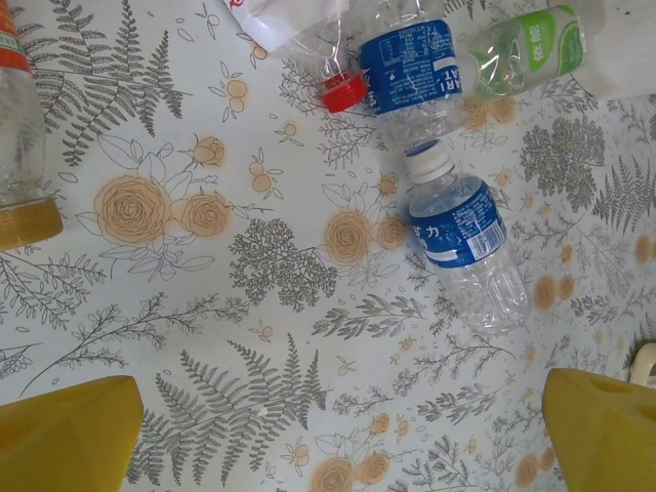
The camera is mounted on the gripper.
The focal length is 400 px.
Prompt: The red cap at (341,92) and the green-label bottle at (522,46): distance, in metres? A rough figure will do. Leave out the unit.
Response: 0.15

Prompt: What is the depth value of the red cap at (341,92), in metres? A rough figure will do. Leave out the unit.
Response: 0.26

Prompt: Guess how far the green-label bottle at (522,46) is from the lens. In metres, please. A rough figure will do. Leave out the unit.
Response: 0.30

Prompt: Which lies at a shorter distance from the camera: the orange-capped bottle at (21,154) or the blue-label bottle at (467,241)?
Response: orange-capped bottle

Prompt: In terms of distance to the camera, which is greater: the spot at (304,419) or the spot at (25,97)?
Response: spot at (304,419)

